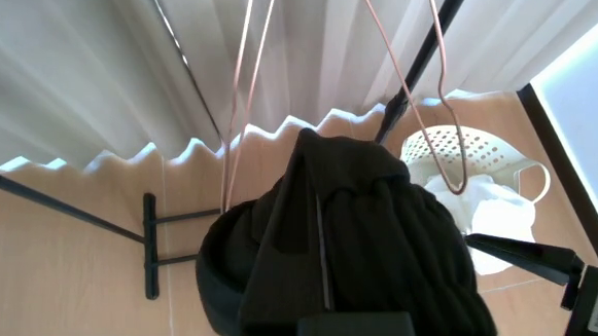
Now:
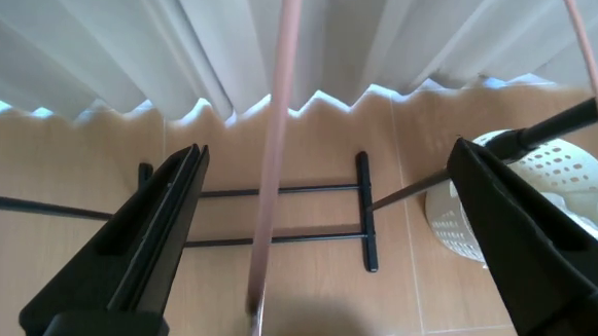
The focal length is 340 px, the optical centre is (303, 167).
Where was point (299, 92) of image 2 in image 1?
[273, 118]
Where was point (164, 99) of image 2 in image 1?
[163, 138]
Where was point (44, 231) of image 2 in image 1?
[62, 266]
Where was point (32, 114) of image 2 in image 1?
[47, 166]
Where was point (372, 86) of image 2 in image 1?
[332, 110]
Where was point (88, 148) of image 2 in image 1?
[97, 191]
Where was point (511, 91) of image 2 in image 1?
[445, 105]
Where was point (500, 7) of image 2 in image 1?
[411, 39]
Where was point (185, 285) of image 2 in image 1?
[192, 297]
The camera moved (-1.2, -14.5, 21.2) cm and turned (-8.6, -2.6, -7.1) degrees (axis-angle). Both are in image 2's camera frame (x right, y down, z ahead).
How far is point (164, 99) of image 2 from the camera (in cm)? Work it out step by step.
Match in image 1: (163, 138)
Lens distortion: small
Corrected for the turn = (163, 138) rotated by (8.6, 2.6, 7.1) degrees = (185, 70)
Disparity in y = 70 − 99 = -29 px
Pixels from centre = 70 − 167 = -97 px
Depth = (focal length × move down − pixels from centre × move ahead) ÷ disparity = (340 × (-14.5) − (-97) × 21.2) ÷ (-29) = (-4930 − (-2056.4)) ÷ (-29) = -2873.6 ÷ (-29) = 99.1 cm
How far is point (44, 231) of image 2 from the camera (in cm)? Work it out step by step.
Match in image 1: (62, 266)
Lens distortion: small
Corrected for the turn = (62, 266) rotated by (8.6, 2.6, 7.1) degrees = (83, 183)
Disparity in y = 183 − 231 = -48 px
Pixels from centre = 183 − 167 = 16 px
Depth = (focal length × move down − pixels from centre × move ahead) ÷ disparity = (340 × (-14.5) − 16 × 21.2) ÷ (-48) = (-4930 − 339.2) ÷ (-48) = -5269.2 ÷ (-48) = 109.8 cm
